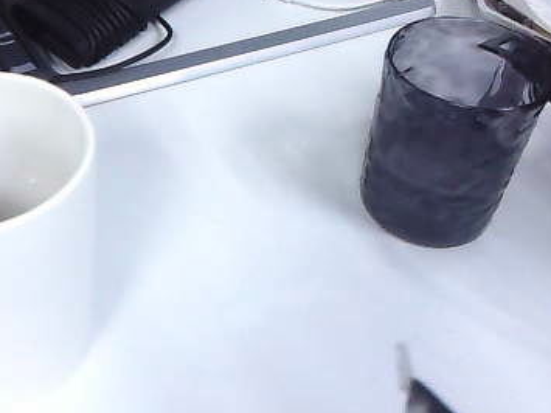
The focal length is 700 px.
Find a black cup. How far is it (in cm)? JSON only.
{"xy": [457, 112], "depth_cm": 31.4}
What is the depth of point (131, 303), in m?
0.344
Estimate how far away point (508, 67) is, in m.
0.354
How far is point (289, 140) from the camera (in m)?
0.438
